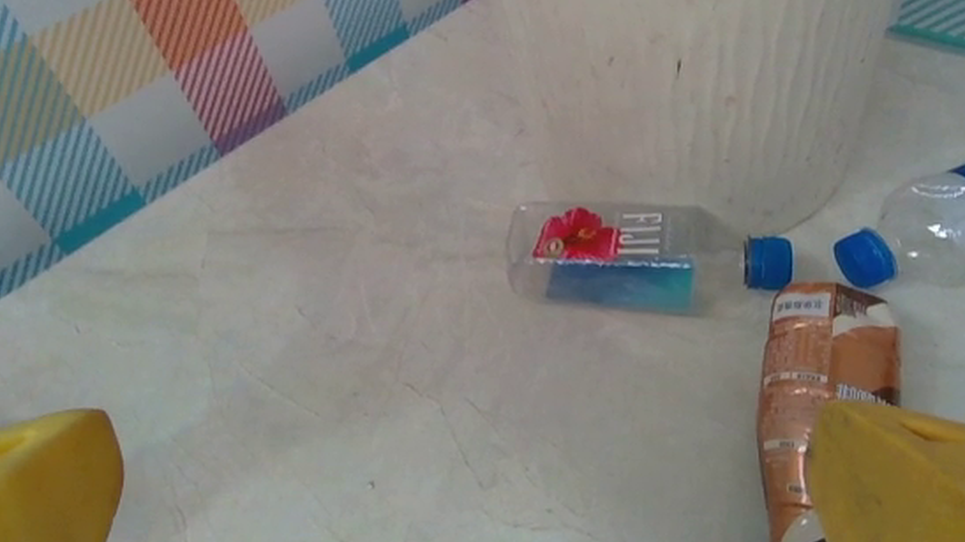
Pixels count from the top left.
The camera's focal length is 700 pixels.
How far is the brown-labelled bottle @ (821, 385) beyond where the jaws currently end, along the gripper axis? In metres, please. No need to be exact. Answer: 0.17 m
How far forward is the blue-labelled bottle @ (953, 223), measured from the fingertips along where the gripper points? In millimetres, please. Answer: 255 mm
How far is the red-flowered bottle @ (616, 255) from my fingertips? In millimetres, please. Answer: 316 mm
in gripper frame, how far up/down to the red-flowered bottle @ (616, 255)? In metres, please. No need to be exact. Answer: down by 0.14 m
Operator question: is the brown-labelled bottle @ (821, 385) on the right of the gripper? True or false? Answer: true
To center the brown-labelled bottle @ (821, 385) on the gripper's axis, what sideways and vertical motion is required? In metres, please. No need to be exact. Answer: right by 0.16 m, down by 0.14 m
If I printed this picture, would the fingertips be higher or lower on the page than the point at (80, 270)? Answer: lower
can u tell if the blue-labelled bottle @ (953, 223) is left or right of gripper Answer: right
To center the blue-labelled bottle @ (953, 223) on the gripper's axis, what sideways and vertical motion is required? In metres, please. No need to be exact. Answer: right by 0.27 m, down by 0.11 m
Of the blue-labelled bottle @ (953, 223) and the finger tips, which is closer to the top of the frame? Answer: the blue-labelled bottle @ (953, 223)
